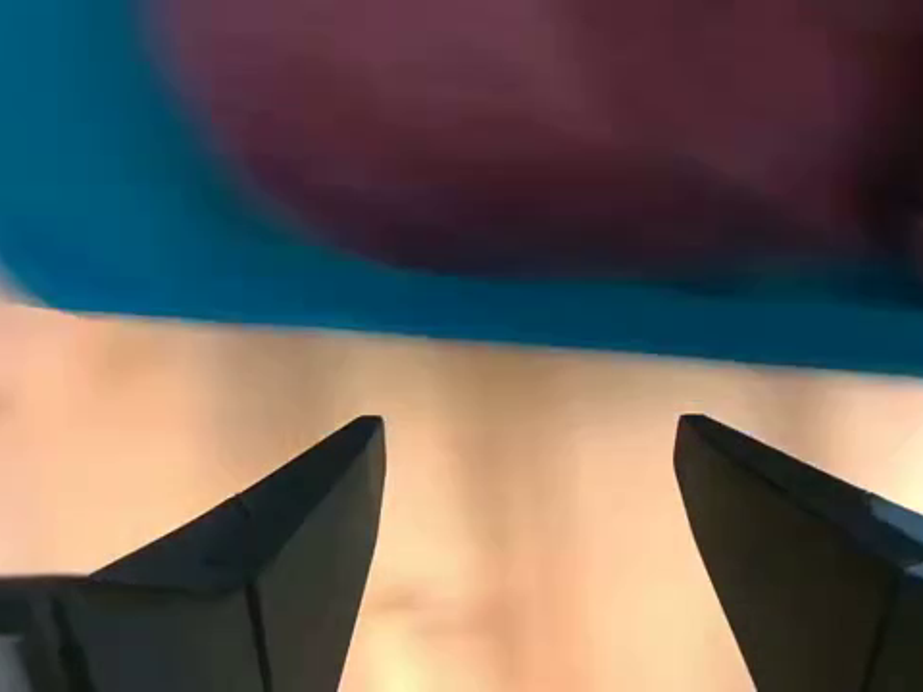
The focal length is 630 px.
In the image from the wrist camera, what shift lines the gripper up on the blue bin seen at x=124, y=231? Use inches.
left by 4.0; up by 1.1
What forward distance along the tool axis separates the fingertips from the blue bin? Use inches. Number only.
2.5
